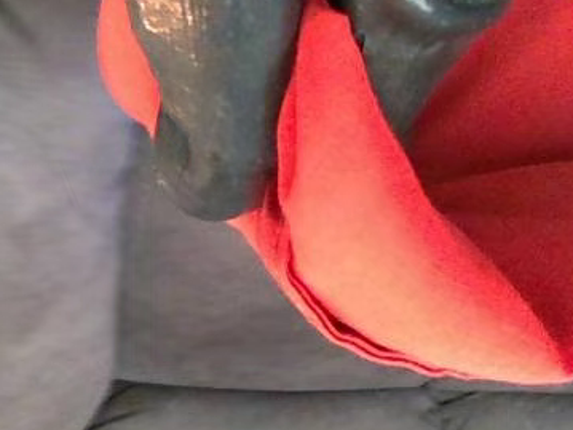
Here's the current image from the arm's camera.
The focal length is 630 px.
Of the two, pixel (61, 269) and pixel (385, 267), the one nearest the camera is pixel (385, 267).
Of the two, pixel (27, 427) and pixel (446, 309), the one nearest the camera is pixel (446, 309).
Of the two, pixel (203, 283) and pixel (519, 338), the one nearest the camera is pixel (519, 338).
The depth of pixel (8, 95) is 12 inches.
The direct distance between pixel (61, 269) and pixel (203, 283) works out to 7 inches.
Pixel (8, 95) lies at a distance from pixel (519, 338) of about 12 inches.
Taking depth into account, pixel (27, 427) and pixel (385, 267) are 24 inches apart.
